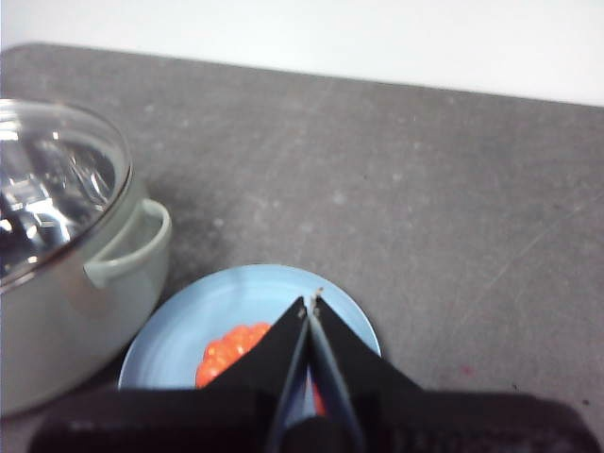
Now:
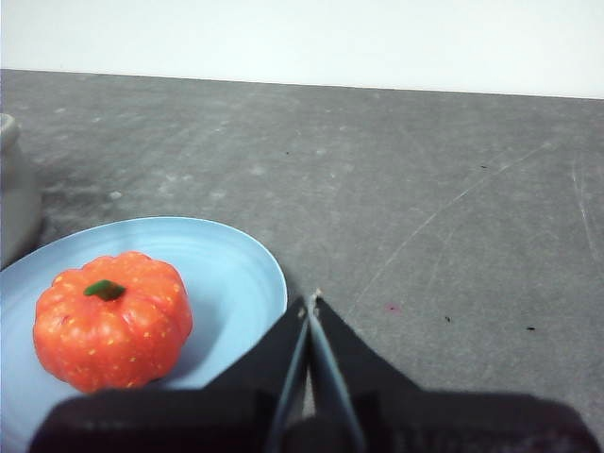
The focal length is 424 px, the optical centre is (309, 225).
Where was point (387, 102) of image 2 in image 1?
[461, 110]
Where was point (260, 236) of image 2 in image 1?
[347, 281]
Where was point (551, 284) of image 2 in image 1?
out of view
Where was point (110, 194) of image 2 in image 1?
[214, 222]
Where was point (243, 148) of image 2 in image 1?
[323, 169]
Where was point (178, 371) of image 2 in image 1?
hidden
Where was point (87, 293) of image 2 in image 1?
hidden
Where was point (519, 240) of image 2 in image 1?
[584, 303]
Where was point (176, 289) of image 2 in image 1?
hidden
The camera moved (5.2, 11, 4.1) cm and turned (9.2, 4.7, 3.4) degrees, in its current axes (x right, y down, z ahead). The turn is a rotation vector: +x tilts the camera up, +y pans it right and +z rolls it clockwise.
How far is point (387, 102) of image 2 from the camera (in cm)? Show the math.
In image 1: (461, 110)
Lens distortion: small
Without the rotation = (461, 110) rotated by (-9.2, -4.7, -3.4) degrees = (414, 175)
Disparity in y = 175 - 102 = 73 px
Pixels from centre = 175 - 225 = -50 px
Depth = (focal length × move down - pixels from centre × move ahead) / disparity = (424 × 11 - (-50) × 4.1) / 73 = (4664 - (-205)) / 73 = 4869 / 73 = 66.7 cm
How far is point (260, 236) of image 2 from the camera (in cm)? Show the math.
In image 1: (347, 281)
Lens distortion: small
Without the rotation = (347, 281) rotated by (-9.2, -4.7, -3.4) degrees = (318, 351)
Disparity in y = 351 - 236 = 115 px
Pixels from centre = 351 - 225 = 126 px
Depth = (focal length × move down - pixels from centre × move ahead) / disparity = (424 × 11 - 126 × 4.1) / 115 = (4664 - 516.6) / 115 = 4147.4 / 115 = 36.1 cm
